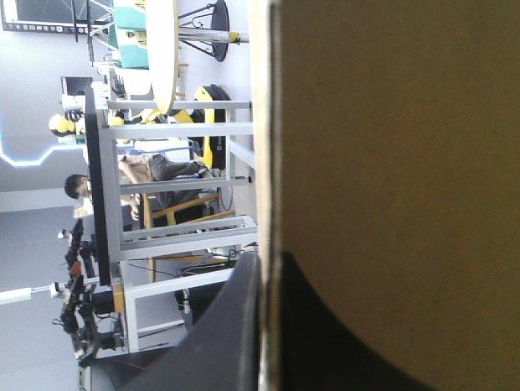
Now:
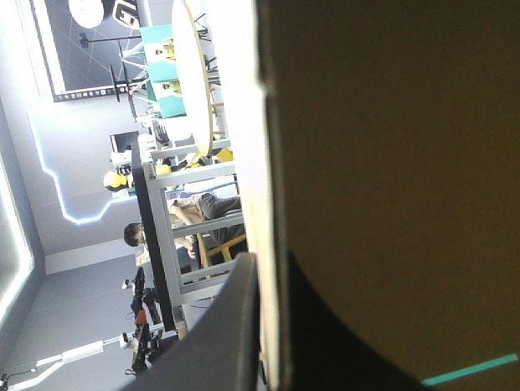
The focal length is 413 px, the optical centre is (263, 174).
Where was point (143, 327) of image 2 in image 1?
[77, 279]
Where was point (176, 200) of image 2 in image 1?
[125, 156]
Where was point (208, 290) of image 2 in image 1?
[148, 251]
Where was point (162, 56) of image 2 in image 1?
[131, 2]
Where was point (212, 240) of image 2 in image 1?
[157, 202]
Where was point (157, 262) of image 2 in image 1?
[100, 216]
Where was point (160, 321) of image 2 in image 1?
[94, 275]
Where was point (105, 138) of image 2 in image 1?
[56, 78]
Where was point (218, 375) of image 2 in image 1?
on the gripper
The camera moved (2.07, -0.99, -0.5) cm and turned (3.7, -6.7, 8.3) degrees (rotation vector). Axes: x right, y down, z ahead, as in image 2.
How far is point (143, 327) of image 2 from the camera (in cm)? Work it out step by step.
Match in image 1: (77, 279)
Lens distortion: small
With the camera's turn undone = (77, 279) rotated by (-3.7, 6.7, -8.3) degrees = (147, 325)
Disparity in x = 147 − 143 = 4 px, too small to triangulate
Depth ≈ 183.3 cm
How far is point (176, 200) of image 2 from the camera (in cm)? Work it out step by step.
Match in image 1: (125, 156)
Lens distortion: small
With the camera's turn undone = (125, 156) rotated by (-3.7, 6.7, -8.3) degrees = (177, 199)
Disparity in x = 177 − 176 = 1 px, too small to triangulate
Depth ≈ 356.1 cm
